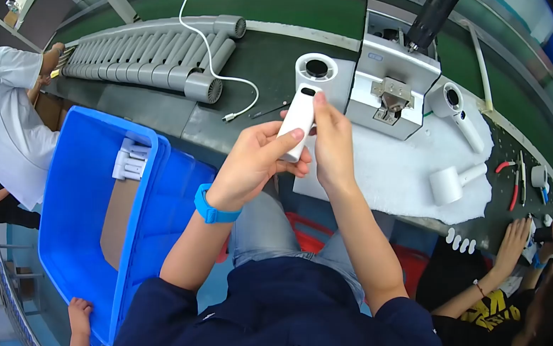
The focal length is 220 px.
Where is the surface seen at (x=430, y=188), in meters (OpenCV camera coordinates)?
(0.280, 0.029, 0.323)

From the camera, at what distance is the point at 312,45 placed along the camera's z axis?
1.340ft

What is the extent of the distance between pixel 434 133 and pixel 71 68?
1.170 metres

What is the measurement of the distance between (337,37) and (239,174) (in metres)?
0.394

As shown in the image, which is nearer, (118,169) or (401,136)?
(401,136)

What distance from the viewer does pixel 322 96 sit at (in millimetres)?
255

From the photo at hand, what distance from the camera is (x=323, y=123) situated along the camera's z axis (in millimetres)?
251

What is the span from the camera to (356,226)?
0.265 meters

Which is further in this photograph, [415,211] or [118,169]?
[118,169]

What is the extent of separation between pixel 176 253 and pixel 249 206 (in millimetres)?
288

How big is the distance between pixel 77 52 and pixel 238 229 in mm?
1022

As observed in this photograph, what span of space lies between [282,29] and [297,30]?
1.36 inches

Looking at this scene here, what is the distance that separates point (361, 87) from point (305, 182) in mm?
176

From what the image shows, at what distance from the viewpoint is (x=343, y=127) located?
0.257m

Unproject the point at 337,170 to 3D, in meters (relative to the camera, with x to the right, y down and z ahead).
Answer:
(0.071, -0.003, 0.250)

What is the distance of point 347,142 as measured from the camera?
25.7 centimetres

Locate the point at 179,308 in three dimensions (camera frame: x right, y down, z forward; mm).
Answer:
(-116, 172, 215)

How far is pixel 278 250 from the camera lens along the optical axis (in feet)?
1.683

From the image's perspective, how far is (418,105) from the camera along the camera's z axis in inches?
10.85

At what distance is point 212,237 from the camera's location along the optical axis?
25.8 centimetres
